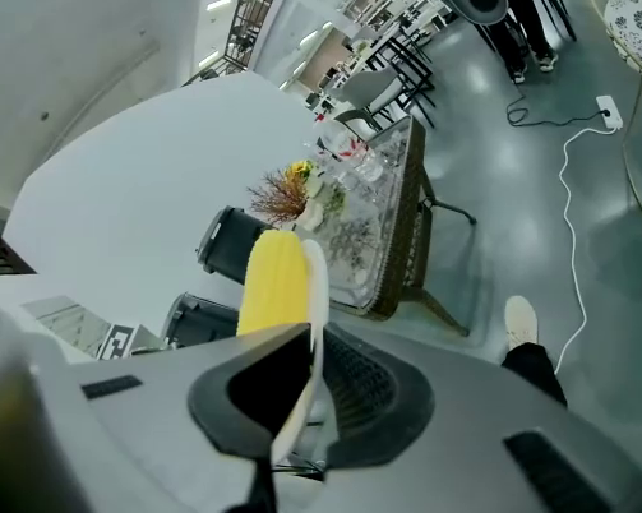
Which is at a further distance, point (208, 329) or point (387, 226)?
point (208, 329)

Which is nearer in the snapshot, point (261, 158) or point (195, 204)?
point (195, 204)

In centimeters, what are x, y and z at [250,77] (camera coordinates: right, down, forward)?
(-112.1, -277.0, 216.6)

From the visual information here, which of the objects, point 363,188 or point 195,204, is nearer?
point 363,188

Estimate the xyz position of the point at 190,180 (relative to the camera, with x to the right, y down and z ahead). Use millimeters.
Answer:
(-1418, -790, 1752)

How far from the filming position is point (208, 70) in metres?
3.115

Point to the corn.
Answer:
(275, 281)

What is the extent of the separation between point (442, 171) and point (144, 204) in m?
2.678

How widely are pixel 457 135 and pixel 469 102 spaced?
384 mm

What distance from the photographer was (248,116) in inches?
82.28

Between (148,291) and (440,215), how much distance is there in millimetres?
2539

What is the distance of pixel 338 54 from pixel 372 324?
6.032m

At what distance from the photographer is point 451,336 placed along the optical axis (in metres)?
0.724

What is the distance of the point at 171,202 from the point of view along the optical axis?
166.1 centimetres

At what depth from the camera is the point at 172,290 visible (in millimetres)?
1646

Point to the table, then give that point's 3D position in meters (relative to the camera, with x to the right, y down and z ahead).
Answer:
[389,218], at (0.154, -0.082, 0.410)

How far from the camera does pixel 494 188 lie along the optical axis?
74.8 cm

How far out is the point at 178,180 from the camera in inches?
66.62

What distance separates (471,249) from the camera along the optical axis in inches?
30.76
